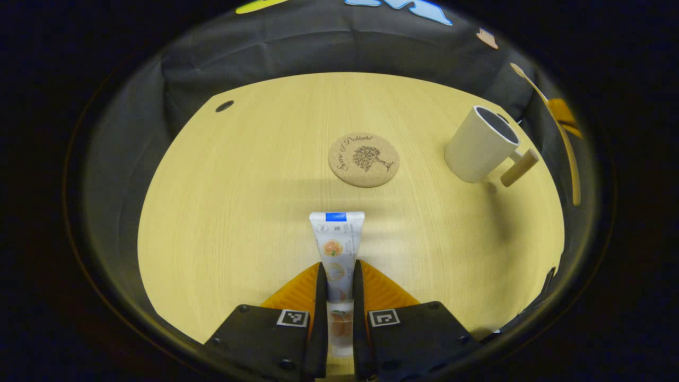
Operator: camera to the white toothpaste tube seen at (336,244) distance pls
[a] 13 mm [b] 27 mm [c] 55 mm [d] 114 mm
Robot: d
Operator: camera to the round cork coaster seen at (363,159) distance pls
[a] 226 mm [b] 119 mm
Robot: a
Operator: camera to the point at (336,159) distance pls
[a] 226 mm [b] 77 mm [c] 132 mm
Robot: a
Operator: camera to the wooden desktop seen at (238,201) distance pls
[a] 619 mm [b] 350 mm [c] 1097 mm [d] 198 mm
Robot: d
